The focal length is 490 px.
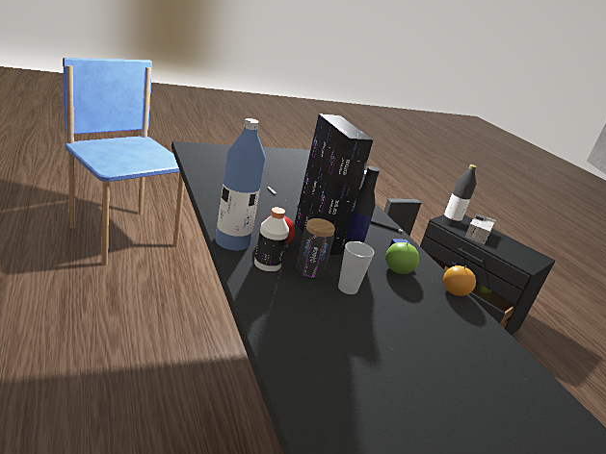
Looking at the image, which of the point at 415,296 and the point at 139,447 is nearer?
the point at 415,296

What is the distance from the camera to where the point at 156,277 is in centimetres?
226.1

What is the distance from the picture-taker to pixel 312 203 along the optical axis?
50.05 inches

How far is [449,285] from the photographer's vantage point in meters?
1.181

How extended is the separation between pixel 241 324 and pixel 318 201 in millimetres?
418

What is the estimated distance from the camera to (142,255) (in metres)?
2.392

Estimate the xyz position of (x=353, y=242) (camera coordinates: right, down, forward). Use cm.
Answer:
(11.3, 3.6, 110.9)

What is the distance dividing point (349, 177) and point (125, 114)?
5.438 ft

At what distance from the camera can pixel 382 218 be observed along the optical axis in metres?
1.515

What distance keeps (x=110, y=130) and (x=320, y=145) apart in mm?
1551

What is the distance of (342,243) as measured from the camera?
1.248 m

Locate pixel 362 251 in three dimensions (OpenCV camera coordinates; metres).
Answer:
(0.136, 0.056, 1.117)

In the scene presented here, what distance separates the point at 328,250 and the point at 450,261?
145.7cm

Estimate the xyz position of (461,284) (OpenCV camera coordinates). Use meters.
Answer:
(0.372, 0.135, 1.165)

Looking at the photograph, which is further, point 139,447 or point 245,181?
point 139,447

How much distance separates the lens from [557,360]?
234.4 cm

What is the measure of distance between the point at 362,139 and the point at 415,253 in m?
0.314

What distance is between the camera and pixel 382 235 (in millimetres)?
1415

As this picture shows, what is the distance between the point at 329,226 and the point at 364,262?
0.376ft

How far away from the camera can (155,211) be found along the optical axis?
280.8cm
